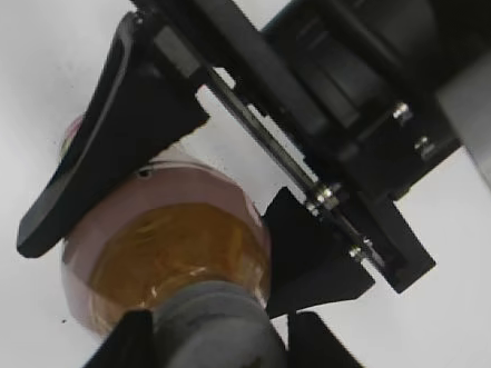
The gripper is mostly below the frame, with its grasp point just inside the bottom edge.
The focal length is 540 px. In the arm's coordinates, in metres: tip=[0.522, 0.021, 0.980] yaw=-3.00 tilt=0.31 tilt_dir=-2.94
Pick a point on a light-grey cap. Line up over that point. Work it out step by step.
Light-grey cap: at (218, 366)
Spot straight below the gripper: (222, 356)
Offset right in the image ≈ -0.004 m
Offset up in the image ≈ 0.006 m
Image right, in the arm's axes = (cos(yaw), sin(yaw)) = (cos(-3.00), sin(-3.00)) = (-0.990, -0.141)
Image up, in the arm's axes = (-sin(yaw), cos(yaw)) = (0.141, -0.990)
Move = offset right × image right + offset up × image up = -0.004 × (-0.990, -0.141) + 0.006 × (0.141, -0.990) = (0.005, -0.005) m
New position = tip + move = (0.522, 0.021) + (0.005, -0.005) = (0.527, 0.016) m
Distance to move = √(0.005² + (-0.005)²) = 0.007 m
Lined up already (within 0.02 m)? 0.007 < 0.02, so yes
